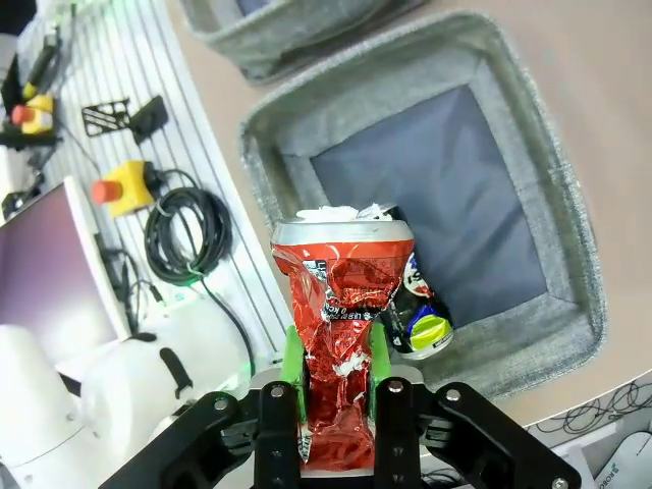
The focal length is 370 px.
I'd like the distance from the camera to the black can at x=416, y=306. (Unit: centimeters) Write numbers in words.
Answer:
thirty centimetres
Between the surface at x=210, y=440 and the surface at x=561, y=55, how much farther out is the latter (centimeters)? Write numbers in words.
Answer:
seventeen centimetres
Out of the surface at x=325, y=433 and the basket at x=530, y=142, which is closer in?
Answer:
the surface at x=325, y=433
Tell me the distance between the camera and the surface at x=477, y=207. (Unit: centimeters) Write numbers in words.
Answer:
thirty-one centimetres
how far is it the basket at x=530, y=142 to the surface at x=561, y=55
(Unit: centimeters) Write numbers in words.
Answer:
eleven centimetres
Guess how far the surface at x=201, y=134 is from the lens. (Unit: centimeters) Write numbers in words.
Answer:
fifty-three centimetres
From where the camera stands, is the surface at x=223, y=130 or the surface at x=35, y=69 closer?
Answer:
the surface at x=223, y=130
